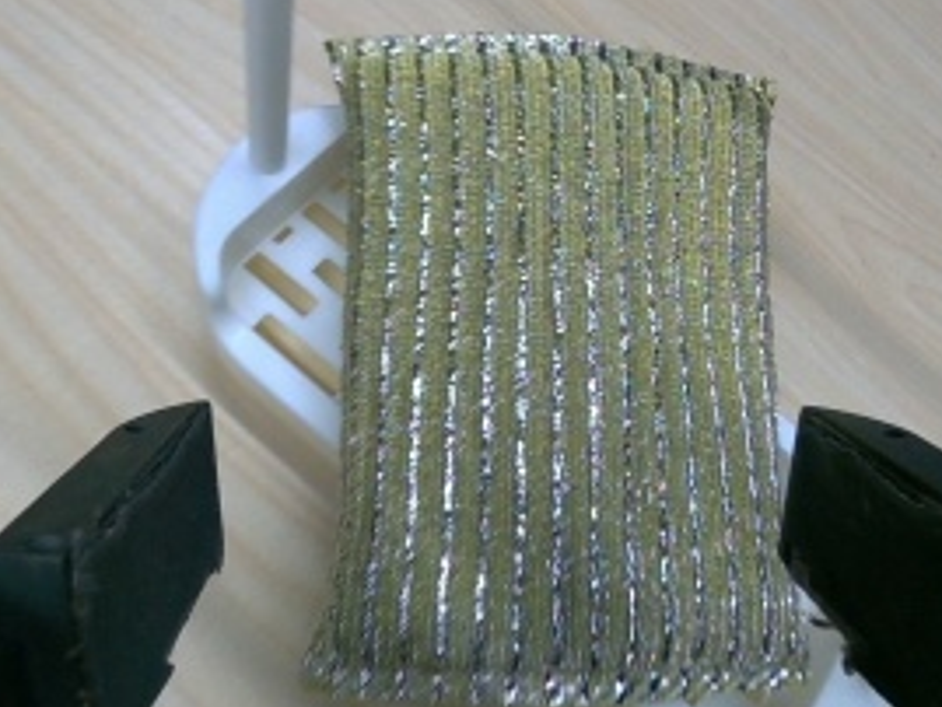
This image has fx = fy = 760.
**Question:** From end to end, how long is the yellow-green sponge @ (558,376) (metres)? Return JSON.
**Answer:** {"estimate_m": 0.128}

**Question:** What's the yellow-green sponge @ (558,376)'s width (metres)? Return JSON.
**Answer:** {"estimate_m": 0.086}

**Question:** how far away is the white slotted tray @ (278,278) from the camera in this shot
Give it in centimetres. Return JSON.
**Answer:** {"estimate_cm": 16.5}

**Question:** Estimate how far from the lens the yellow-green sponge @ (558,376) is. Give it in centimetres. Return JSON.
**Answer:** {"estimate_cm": 14.2}

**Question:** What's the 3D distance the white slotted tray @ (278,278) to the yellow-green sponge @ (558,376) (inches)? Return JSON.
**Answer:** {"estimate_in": 2.6}

